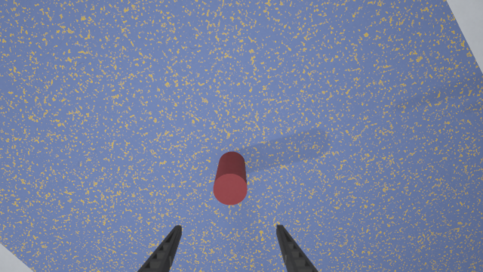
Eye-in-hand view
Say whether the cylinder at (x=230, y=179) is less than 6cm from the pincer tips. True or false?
False

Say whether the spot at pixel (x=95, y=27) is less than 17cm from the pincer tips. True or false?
False

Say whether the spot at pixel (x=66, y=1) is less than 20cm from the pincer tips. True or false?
False

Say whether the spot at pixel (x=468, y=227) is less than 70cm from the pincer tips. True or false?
True

